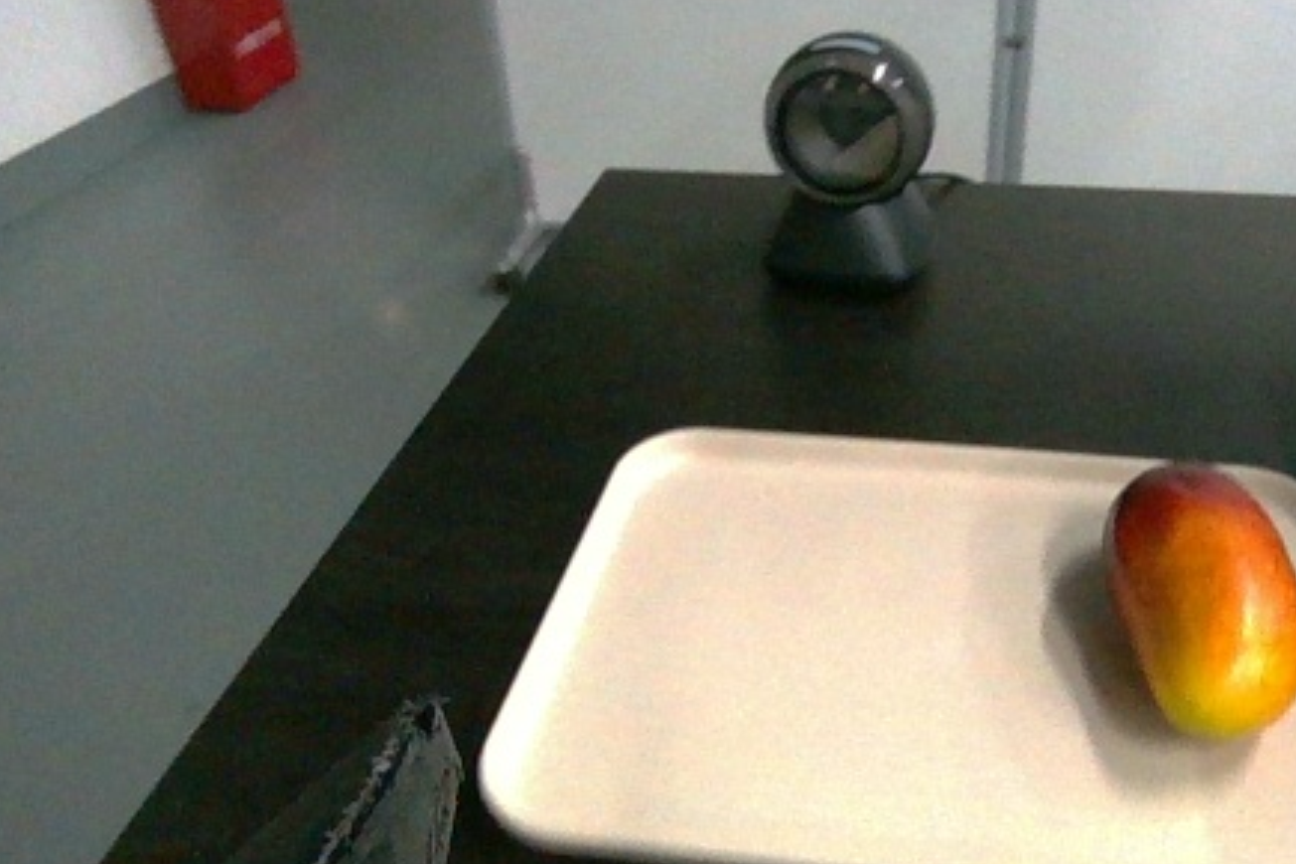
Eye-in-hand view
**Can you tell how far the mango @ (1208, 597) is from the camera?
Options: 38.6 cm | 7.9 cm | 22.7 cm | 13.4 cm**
38.6 cm

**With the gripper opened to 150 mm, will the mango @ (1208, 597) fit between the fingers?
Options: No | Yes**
Yes

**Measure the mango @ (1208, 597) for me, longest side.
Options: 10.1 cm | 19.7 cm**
10.1 cm

